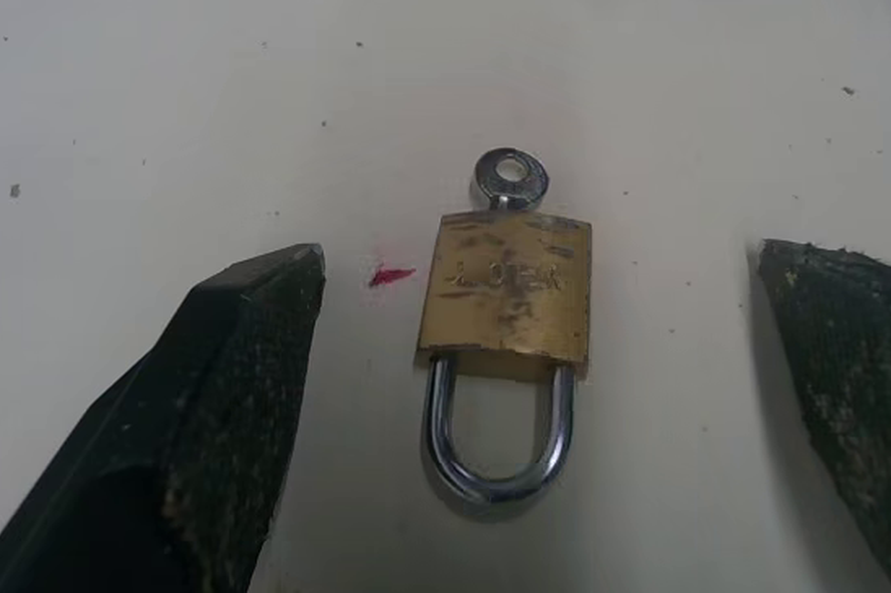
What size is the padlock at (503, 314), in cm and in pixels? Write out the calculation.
True span ≈ 5.7 cm
Edge pixels: (499, 501), (508, 149)
Span in pixels = sqrt((508 - 499)^2 + (501 - 149)^2) = 352 px
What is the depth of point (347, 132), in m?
0.123
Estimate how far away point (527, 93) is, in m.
0.128
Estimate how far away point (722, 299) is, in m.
0.105
